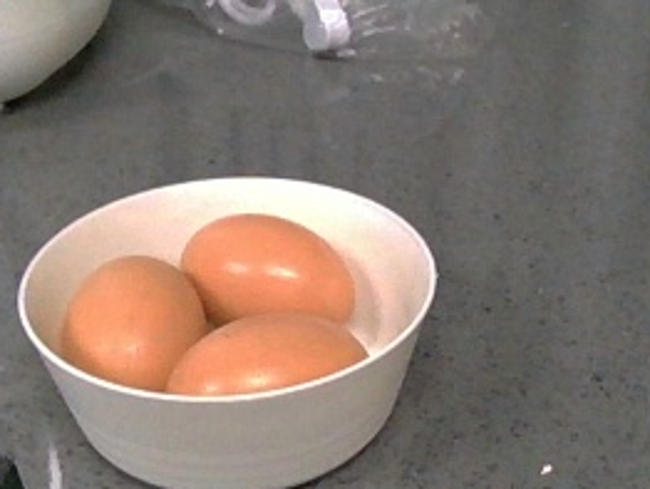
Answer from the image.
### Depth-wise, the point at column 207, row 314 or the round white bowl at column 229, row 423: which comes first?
The round white bowl at column 229, row 423

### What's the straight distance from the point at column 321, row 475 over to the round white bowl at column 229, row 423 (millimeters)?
42 mm

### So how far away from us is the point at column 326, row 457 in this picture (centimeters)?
26.5 cm

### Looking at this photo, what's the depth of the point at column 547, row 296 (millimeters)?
358 mm

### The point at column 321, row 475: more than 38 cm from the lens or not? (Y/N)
N

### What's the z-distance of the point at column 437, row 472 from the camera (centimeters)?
27.8 cm

